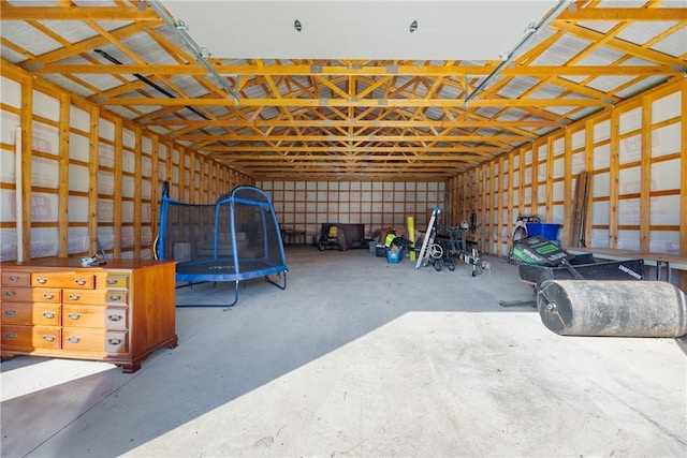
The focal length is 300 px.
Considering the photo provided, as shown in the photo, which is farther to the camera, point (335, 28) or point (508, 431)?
point (335, 28)

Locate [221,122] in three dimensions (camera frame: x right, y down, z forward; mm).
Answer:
(-2988, -2607, 7270)

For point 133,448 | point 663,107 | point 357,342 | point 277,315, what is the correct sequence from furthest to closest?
point 663,107, point 277,315, point 357,342, point 133,448

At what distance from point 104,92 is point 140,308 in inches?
204

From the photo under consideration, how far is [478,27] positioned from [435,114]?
6855 mm

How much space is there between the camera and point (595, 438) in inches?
68.9

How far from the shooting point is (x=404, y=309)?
432 centimetres

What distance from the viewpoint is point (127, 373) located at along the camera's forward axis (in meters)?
2.45

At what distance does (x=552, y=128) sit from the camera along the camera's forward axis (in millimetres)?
7898

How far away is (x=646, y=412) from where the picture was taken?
2004 millimetres

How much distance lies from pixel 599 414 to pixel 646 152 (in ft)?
18.5

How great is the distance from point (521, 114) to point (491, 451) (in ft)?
27.2

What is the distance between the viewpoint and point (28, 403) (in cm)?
204

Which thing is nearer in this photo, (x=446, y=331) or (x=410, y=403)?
(x=410, y=403)

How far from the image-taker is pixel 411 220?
9508 millimetres

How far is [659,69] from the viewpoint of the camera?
4.58 meters

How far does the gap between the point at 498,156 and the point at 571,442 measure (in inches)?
425

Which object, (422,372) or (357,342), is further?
(357,342)

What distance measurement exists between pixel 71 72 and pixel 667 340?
8.54m

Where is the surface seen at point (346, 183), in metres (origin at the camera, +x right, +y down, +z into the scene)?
(0.15, -2.47, 16.25)

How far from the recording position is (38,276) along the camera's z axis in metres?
2.61

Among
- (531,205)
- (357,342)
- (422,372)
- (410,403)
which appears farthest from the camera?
(531,205)

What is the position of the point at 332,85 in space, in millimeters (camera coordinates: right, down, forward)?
(-243, -3098, 6383)
